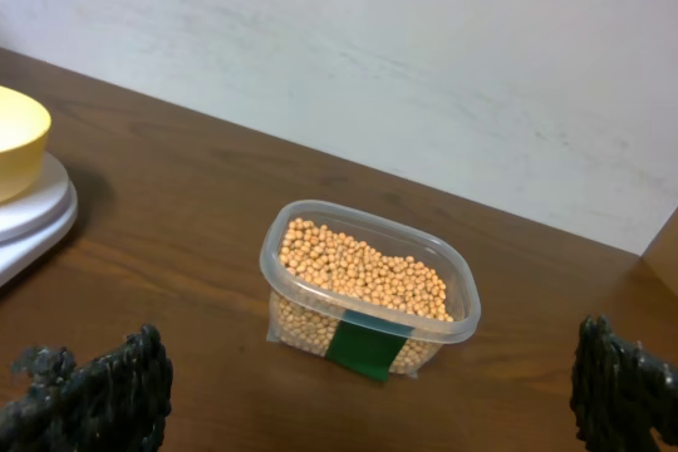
Operator: Which direction, right or left, would you tug the scale seen at (14, 227) to get it nearer the middle of the image?
Robot: right
Operator: Which way should the scale seen at (14, 227) slide to get farther from the centre of the photo, left or right?
Robot: left
